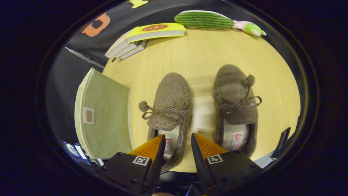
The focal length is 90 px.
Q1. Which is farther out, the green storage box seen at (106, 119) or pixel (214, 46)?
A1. pixel (214, 46)

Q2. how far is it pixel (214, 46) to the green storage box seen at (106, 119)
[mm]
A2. 425 millimeters

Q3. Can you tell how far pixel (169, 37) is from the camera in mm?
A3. 305 millimeters

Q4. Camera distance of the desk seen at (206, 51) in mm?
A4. 238 millimeters

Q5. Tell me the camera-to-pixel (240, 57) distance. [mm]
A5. 197 millimeters

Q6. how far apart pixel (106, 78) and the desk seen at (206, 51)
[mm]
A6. 331 millimeters

